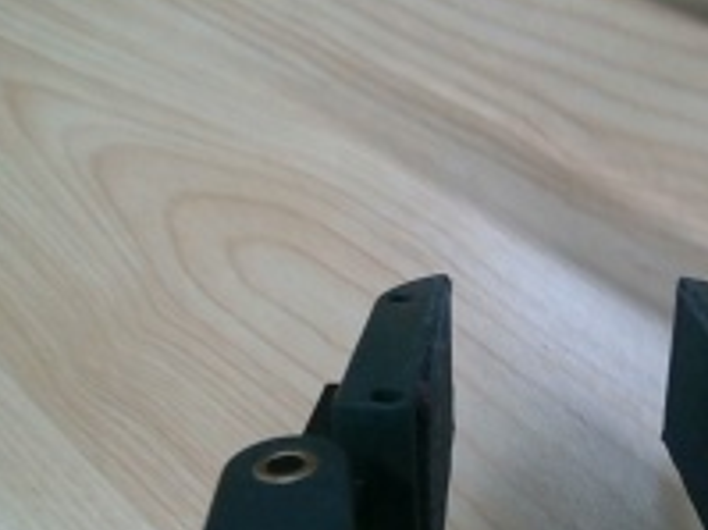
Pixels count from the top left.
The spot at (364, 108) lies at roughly 0.181 m from the camera.
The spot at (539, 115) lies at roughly 0.163 m from the camera.
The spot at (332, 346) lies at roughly 0.141 m from the camera.
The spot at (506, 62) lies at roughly 0.177 m from the camera.
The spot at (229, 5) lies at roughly 0.224 m from the camera.
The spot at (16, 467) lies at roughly 0.145 m from the camera.
